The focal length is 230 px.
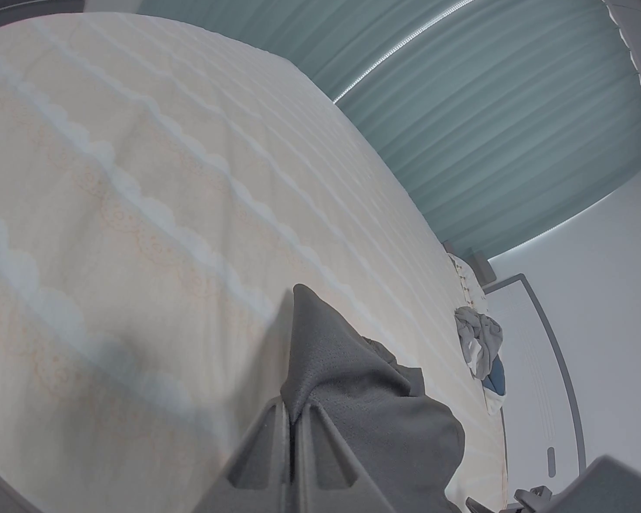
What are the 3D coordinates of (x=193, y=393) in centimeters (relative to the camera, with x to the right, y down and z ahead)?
(-5.9, 6.3, 8.3)

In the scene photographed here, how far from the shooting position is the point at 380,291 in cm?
29.3

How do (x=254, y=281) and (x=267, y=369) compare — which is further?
(x=254, y=281)

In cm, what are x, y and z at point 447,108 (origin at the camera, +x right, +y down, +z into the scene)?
(79.8, -92.2, 120.0)

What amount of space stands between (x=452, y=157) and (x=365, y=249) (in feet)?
4.901

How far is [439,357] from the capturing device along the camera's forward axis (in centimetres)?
38.6

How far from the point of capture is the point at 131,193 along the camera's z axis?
0.104 meters

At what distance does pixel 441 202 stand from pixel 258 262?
1764 millimetres

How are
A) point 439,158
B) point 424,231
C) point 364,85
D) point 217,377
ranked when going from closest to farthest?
point 217,377 < point 424,231 < point 364,85 < point 439,158

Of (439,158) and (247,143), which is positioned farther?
(439,158)

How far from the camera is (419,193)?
1571 millimetres

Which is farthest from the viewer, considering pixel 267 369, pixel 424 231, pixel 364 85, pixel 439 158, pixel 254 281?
pixel 439 158

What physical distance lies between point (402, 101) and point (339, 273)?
147.6cm

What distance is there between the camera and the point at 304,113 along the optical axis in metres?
0.476

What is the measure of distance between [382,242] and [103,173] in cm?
38.6

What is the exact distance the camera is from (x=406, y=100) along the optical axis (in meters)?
1.227

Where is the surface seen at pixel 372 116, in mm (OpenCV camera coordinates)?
(340, -879, 1321)

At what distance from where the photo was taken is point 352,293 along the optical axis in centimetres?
23.6

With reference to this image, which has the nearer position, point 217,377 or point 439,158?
point 217,377

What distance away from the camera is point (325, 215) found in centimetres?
27.5

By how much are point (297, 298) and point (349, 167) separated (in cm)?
42.0

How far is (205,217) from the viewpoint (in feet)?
0.460
